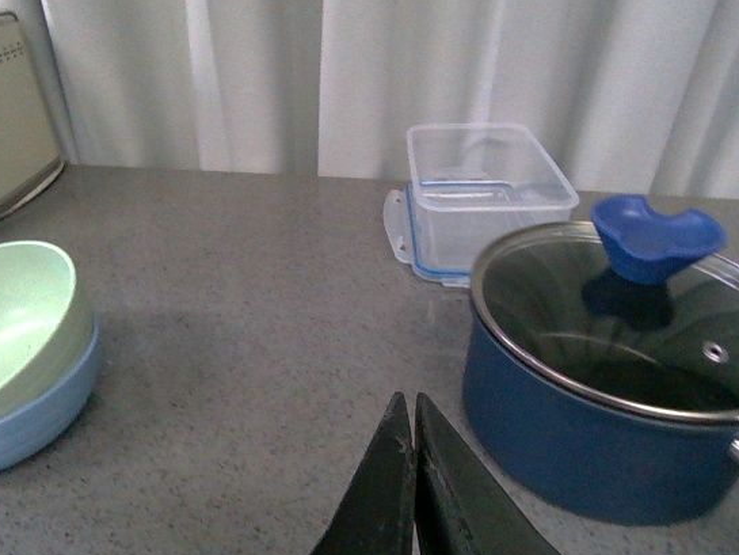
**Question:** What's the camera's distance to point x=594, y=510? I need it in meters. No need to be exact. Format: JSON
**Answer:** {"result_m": 0.27}

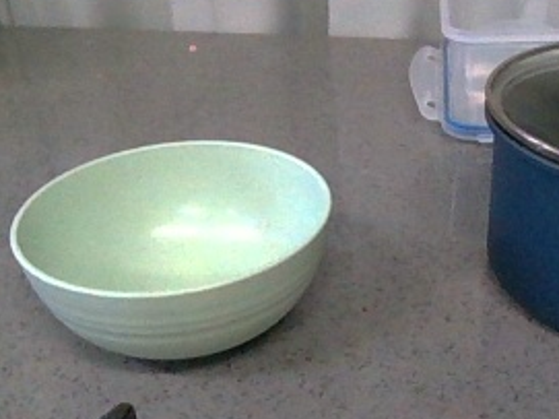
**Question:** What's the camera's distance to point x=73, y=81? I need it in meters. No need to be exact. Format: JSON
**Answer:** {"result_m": 0.68}

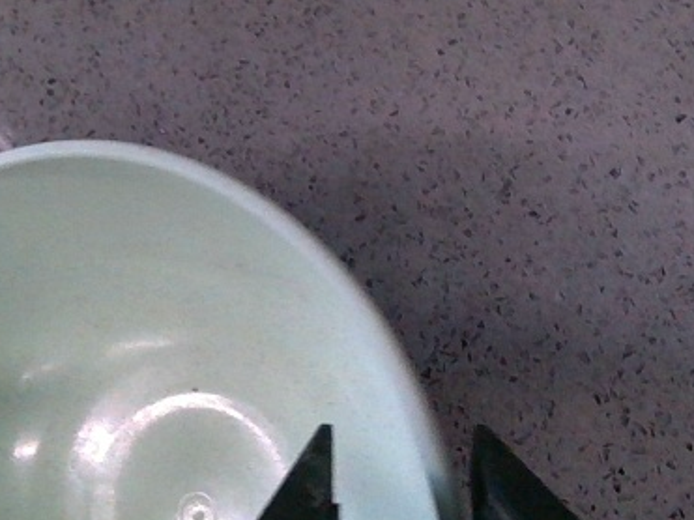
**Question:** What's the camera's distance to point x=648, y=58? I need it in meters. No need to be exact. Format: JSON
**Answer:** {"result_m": 0.21}

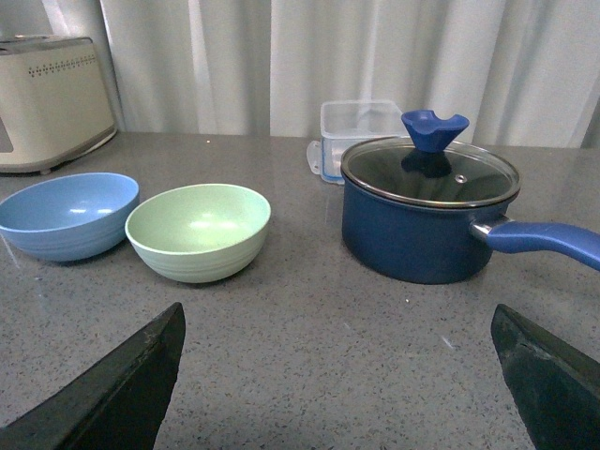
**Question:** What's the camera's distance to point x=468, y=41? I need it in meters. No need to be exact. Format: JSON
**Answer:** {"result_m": 0.61}

